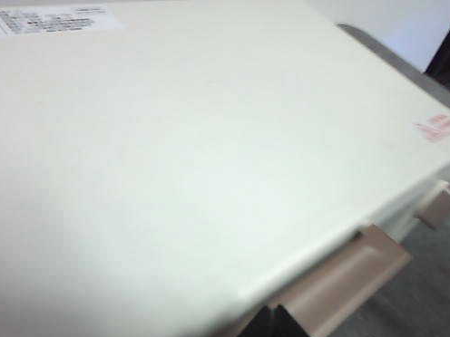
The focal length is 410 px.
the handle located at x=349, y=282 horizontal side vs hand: right
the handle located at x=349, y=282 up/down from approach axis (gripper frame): down 2.0 cm
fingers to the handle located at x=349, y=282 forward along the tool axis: 5.7 cm
